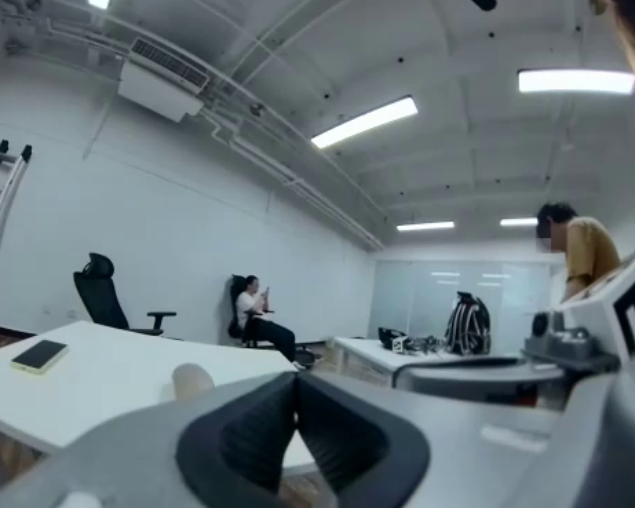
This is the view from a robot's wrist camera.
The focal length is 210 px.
<question>Measure the spot at (168, 331) to the spot at (384, 185), straight line. Measure in meters. Tell me briefly.</question>
<answer>They're about 4.51 m apart.</answer>
<question>Is distance camera to the spot at (331, 220) smaller than 2.1 m?</question>
<answer>no</answer>
<question>Taking the spot at (172, 236) as the closer one, how much farther is the spot at (384, 185) (meters)? Tell me briefly.</question>
<answer>2.25 m farther.</answer>
<question>Distance of the spot at (221, 278) from the lens (meters)? Tell me briefly.</question>
<answer>It's 2.43 m away.</answer>
<question>What's the camera's distance to the spot at (360, 282) (meters)? Tell me briefly.</question>
<answer>I'd estimate 5.17 m.</answer>
<question>Find the distance between the spot at (168, 331) and the camera. Measure in meters. Tell me briefly.</question>
<answer>Its depth is about 1.87 m.</answer>
